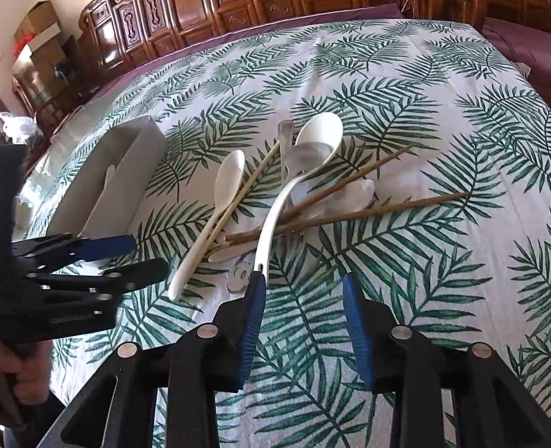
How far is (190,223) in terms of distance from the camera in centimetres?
26.2

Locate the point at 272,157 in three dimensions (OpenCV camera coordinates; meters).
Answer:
(-0.004, -0.069, 0.279)

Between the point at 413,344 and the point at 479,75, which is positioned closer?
the point at 413,344

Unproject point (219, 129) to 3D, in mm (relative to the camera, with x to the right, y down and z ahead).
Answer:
(-75, -124, 340)

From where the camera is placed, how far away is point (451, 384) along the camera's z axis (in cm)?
5.9

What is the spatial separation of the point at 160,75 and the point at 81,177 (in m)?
0.437

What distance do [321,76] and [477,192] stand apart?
0.275 m

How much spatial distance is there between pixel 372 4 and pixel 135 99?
1.019 metres

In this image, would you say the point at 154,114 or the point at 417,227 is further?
the point at 154,114

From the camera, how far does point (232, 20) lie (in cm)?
104.9

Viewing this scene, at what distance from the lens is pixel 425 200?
194mm

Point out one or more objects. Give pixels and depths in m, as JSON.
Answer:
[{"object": "white ladle", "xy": [272, 218], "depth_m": 0.206}]

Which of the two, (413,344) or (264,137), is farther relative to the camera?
(264,137)

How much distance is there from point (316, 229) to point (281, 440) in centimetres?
16.2

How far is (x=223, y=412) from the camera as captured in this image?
0.156 m

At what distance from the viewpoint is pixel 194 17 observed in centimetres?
107.1

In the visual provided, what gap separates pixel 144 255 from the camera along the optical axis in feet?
0.851

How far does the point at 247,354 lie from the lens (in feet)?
0.252
